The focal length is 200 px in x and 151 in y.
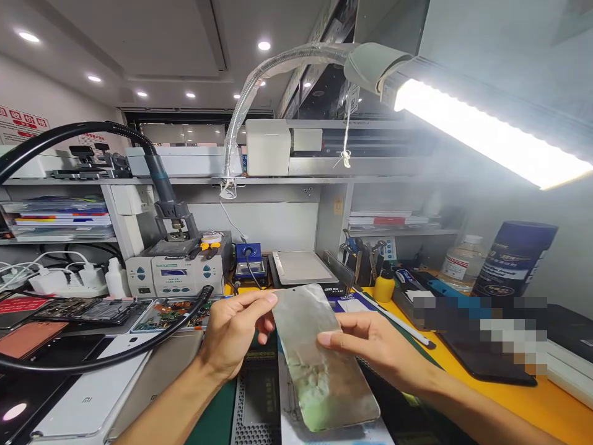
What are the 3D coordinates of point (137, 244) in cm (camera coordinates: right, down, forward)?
(-40.0, 7.3, 44.5)

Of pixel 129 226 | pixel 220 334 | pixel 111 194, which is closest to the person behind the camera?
pixel 220 334

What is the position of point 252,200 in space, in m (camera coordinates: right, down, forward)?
(-0.145, -0.094, 0.633)

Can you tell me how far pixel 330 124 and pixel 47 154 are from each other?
62.5 cm

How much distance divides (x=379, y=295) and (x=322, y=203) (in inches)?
14.40

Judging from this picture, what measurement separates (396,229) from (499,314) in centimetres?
26.7

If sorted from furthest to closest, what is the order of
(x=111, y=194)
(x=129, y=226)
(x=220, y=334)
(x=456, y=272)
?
(x=456, y=272) → (x=129, y=226) → (x=111, y=194) → (x=220, y=334)

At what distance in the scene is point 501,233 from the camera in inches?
17.86

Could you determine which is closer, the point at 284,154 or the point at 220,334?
the point at 220,334

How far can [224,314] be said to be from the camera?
0.217m

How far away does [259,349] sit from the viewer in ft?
1.014

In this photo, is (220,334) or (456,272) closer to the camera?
(220,334)

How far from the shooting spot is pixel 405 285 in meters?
0.513

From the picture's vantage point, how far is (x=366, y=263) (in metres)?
0.511

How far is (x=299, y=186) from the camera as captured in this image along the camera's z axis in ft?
2.071

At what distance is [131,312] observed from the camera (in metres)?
0.347

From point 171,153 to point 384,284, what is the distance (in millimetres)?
575

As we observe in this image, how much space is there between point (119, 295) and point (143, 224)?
0.805ft

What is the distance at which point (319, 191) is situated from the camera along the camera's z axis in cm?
64.2

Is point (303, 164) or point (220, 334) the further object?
point (303, 164)

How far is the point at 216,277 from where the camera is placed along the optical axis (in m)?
0.404

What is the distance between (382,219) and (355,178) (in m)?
0.150

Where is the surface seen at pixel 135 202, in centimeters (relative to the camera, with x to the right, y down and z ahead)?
(-36.2, -6.1, 39.7)
